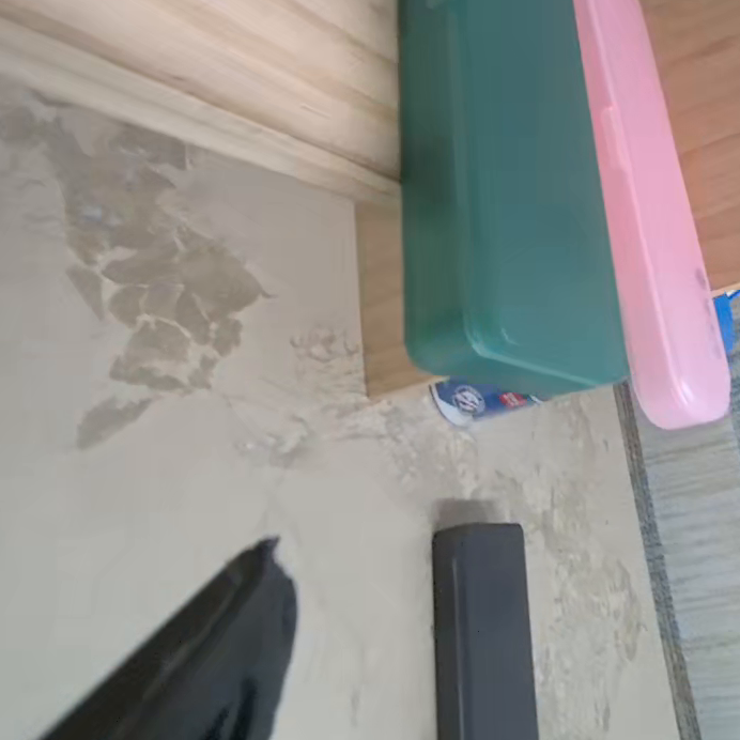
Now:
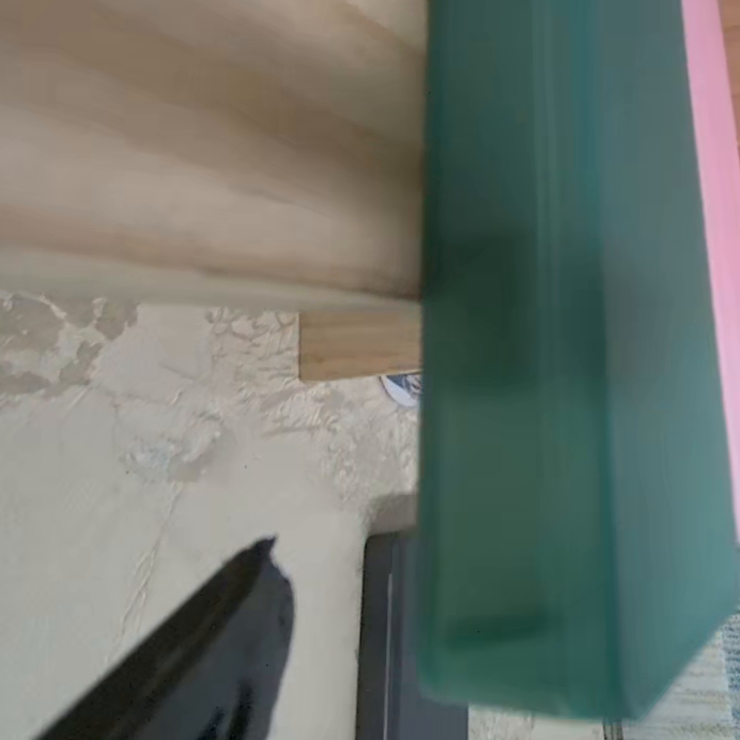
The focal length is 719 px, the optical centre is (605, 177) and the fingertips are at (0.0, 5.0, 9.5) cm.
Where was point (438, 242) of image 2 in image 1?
[408, 154]
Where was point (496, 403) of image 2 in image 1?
[431, 221]
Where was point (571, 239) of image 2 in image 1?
[470, 137]
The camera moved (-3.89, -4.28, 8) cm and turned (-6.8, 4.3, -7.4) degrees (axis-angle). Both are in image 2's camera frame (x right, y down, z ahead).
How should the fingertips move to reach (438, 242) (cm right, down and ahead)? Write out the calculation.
Same point in image 1: (408, 154)
Lens distortion: small
With the camera's turn undone = (408, 154) rotated by (6.8, -4.3, 7.4) degrees = (356, 37)
Parallax in y = 37 - 242 = -205 px
Pixels from centre = 37 - 177 = -140 px
Depth = (focal length * move down - pixels from centre * move ahead) / parallax = (719 * (-4.28) - (-140) * 8) / (-205) = (-3077.32 - (-1120)) / (-205) = -1957.32 / (-205) = 9.5 cm
Right of the camera = (x - centre x) * depth / focal length = (438 - 605) * 9.5 / 719 = -2.2 cm
Down from the camera = (y - centre y) * depth / focal length = (242 - 177) * 9.5 / 719 = 0.9 cm
From the fingertips = (right, down, depth) - fingertips = (-2.2, 0.9, 9.5) - (0.0, 5.0, 9.5) = (-2.2, -4.1, 0.0) cm
Would closing now pinch that exact spot? no
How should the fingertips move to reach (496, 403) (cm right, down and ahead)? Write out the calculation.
Same point in image 1: (431, 221)
Lens distortion: small
With the camera's turn undone = (431, 221) rotated by (6.8, -4.3, 7.4) degrees = (374, 109)
Parallax in y = 109 - 403 = -294 px
Pixels from centre = 109 - 177 = -68 px
Depth = (focal length * move down - pixels from centre * move ahead) / parallax = (719 * (-4.28) - (-68) * 8) / (-294) = (-3077.32 - (-544)) / (-294) = -2533.32 / (-294) = 8.6 cm
Right of the camera: about -1.3 cm
Down from the camera: about 2.5 cm
From the fingertips = (right, down, depth) - fingertips = (-1.3, 2.5, 8.6) - (0.0, 5.0, 9.5) = (-1.3, -2.5, -0.9) cm
Would closing now pinch that exact spot? no
